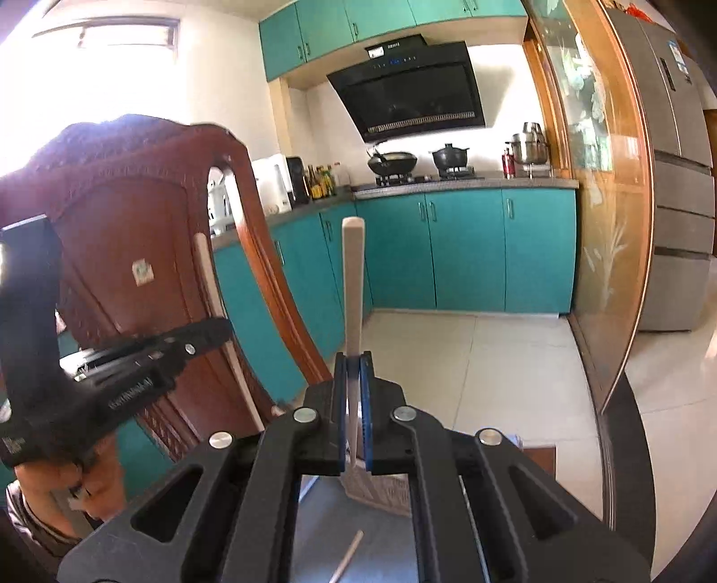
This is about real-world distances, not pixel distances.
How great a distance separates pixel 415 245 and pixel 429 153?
2.386ft

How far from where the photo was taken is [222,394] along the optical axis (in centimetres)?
29.5

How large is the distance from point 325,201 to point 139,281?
118.3cm

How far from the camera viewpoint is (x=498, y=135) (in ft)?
4.735

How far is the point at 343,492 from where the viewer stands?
36.3 cm

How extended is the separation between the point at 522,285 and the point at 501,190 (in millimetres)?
532

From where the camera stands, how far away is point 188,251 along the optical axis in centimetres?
28.6

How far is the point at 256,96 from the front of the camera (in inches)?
58.08

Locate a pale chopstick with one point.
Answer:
(353, 283)

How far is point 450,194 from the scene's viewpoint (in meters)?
1.323

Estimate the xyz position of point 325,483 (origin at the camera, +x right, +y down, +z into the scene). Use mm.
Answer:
(-50, 320, 378)

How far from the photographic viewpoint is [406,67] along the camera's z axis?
122.1 cm

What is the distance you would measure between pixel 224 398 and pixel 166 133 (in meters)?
0.349

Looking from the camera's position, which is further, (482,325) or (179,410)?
(482,325)

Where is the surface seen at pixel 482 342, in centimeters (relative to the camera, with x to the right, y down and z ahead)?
(66.5, 26.5, 130.9)

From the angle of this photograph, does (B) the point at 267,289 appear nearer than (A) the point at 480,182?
Yes

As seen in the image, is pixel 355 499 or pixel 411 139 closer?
pixel 355 499

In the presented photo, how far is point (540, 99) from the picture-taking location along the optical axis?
1.163m
